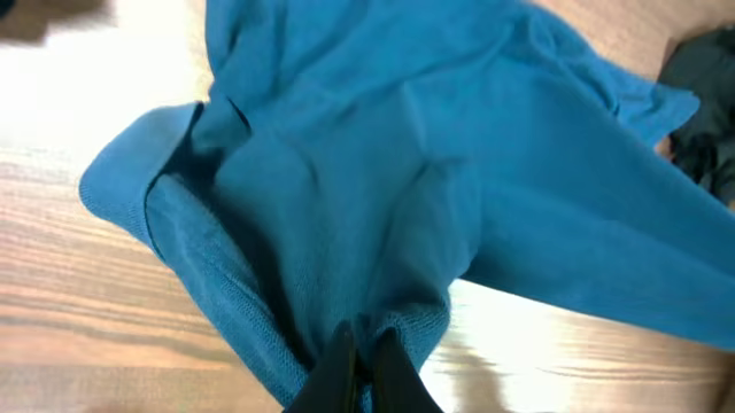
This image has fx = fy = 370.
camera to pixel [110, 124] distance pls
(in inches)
12.9 in
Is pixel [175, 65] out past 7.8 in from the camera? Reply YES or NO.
YES
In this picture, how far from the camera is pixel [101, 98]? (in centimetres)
32.2 cm
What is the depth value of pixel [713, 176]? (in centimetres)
54.0 cm
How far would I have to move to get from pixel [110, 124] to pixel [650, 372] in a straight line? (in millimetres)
905 mm
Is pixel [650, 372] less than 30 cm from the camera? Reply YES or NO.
NO
